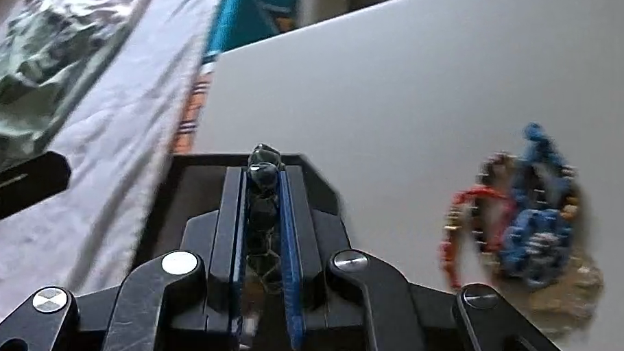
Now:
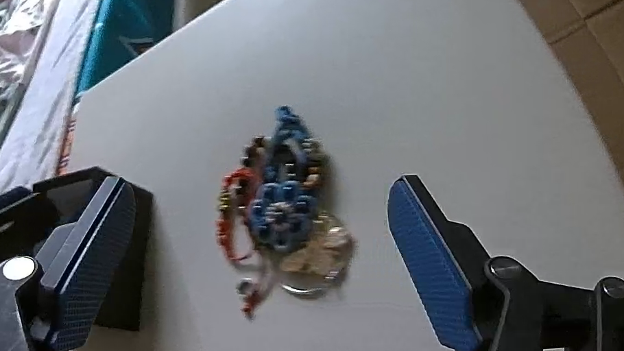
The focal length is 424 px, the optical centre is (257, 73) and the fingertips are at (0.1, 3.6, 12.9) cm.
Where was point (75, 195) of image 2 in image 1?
[213, 177]
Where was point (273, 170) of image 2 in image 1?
[524, 194]
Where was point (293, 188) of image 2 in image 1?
[556, 219]
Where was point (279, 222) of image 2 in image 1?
[542, 255]
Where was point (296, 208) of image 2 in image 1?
[560, 242]
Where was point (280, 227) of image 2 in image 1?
[542, 261]
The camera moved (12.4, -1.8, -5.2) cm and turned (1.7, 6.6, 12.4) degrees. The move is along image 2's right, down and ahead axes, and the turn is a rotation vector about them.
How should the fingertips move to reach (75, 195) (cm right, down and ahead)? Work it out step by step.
In image 1: (213, 177)
Lens distortion: too large to triangulate
Depth ≈ 32.1 cm
Right of the camera ≈ -15.3 cm
Down from the camera ≈ 10.2 cm
Offset = (right, down, depth) − fingertips = (-15.3, 10.2, 32.1) − (0.1, 3.6, 12.9) = (-15.4, 6.6, 19.2) cm
If I closed now, would that point be between the fingertips? no
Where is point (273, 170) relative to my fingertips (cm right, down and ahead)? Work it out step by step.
In image 1: (524, 194)
Lens distortion: too large to triangulate
Depth ≈ 25.8 cm
Right of the camera = (x − centre x) × depth / focal length = (273 − 257) × 25.8 / 424 = 1.0 cm
Down from the camera = (y − centre y) × depth / focal length = (170 − 73) × 25.8 / 424 = 5.9 cm
Offset = (right, down, depth) − fingertips = (1.0, 5.9, 25.8) − (0.1, 3.6, 12.9) = (0.9, 2.3, 12.9) cm
If I closed now, would that point be between the fingertips? no
